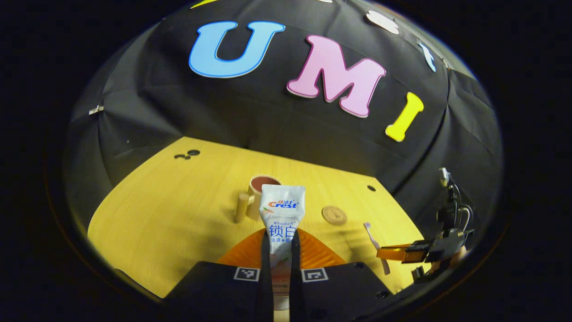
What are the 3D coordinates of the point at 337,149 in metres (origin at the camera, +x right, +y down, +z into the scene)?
(0.231, -0.059, 0.626)

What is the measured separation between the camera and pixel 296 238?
0.110 m

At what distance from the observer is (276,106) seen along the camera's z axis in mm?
498

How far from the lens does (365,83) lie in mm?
427

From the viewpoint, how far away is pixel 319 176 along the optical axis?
59.9 centimetres

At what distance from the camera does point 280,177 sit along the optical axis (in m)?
0.519

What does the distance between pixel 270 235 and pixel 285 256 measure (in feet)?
0.083

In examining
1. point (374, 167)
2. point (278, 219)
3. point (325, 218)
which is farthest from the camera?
point (374, 167)

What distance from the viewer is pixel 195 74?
37.5cm

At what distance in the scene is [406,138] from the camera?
573 millimetres

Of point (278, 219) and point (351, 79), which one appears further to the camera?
point (351, 79)

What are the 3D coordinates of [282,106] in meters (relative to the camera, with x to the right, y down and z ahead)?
(-0.011, -0.224, 0.498)

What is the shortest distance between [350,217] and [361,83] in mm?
546

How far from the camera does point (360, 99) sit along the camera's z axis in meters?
0.473

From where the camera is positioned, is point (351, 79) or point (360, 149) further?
point (360, 149)

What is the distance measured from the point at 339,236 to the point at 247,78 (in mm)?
628

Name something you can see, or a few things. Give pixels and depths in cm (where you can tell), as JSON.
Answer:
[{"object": "round coaster", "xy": [334, 215], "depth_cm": 40.5}, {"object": "toothbrush", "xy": [374, 244]}, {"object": "white toothpaste tube", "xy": [281, 211], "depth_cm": 13.0}, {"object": "beige cup", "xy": [254, 200], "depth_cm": 29.0}]

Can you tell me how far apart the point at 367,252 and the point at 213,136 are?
73.6 centimetres
